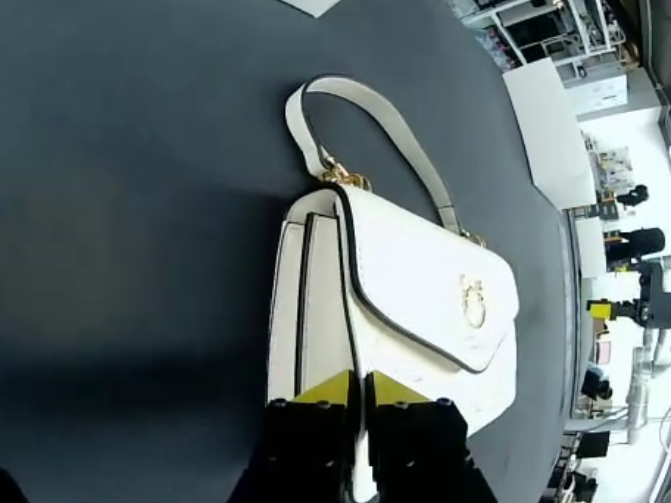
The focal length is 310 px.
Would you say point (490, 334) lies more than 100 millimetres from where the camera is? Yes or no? Yes.
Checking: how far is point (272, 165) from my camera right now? Estimated at 170 millimetres.
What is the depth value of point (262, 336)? Somewhere near 150 millimetres.
